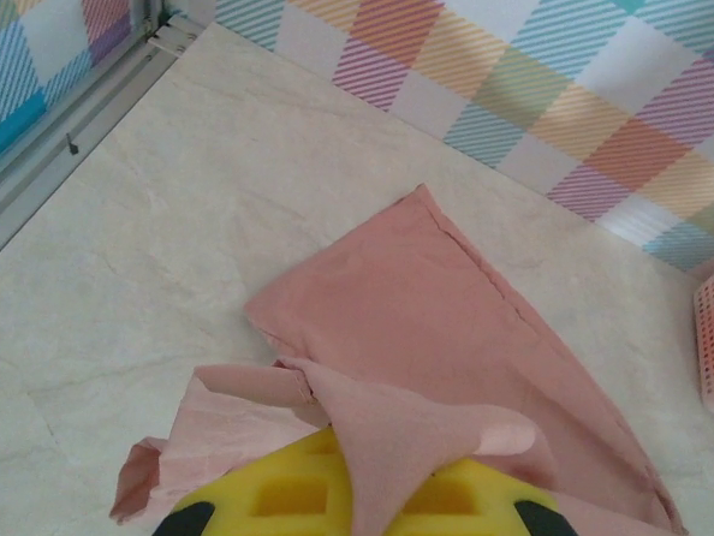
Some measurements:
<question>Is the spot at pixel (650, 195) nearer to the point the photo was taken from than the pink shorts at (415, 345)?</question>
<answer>no</answer>
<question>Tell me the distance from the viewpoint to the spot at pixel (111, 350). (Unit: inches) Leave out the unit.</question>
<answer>16</answer>
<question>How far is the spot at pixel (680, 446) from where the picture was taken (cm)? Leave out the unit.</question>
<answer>57</answer>
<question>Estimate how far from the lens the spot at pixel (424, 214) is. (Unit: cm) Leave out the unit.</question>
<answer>60</answer>
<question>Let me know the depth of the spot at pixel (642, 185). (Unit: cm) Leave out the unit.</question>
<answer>63</answer>
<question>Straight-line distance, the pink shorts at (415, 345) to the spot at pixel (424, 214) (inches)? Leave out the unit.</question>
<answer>7</answer>
